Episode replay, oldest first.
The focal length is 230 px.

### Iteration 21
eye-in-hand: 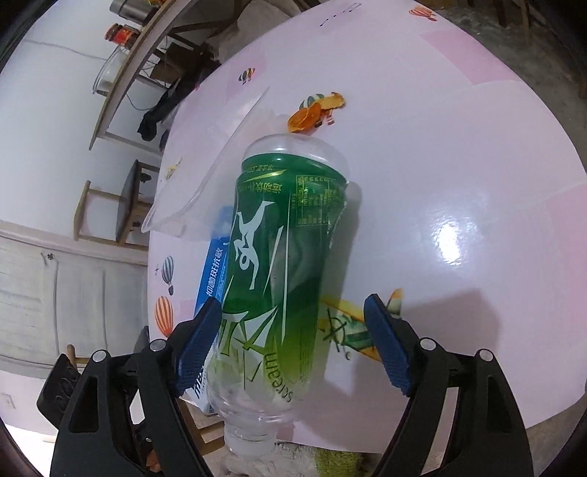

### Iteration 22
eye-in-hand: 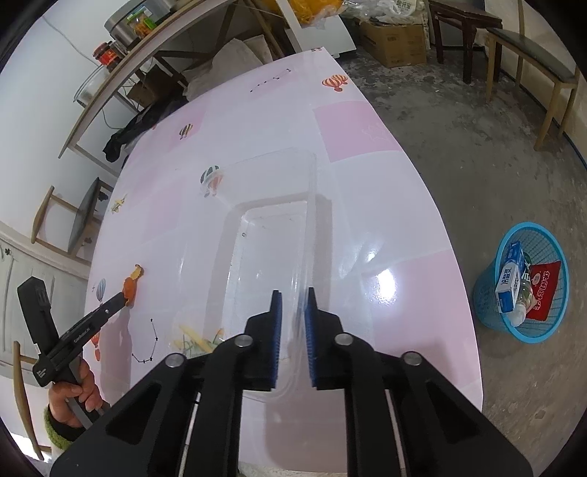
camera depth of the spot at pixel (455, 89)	693 mm
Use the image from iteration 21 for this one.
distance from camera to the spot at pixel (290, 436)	141 mm
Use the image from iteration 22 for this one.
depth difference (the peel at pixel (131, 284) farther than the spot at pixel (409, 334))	123 mm
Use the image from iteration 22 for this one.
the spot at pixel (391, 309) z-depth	130 mm
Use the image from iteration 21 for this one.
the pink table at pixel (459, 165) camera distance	110 mm
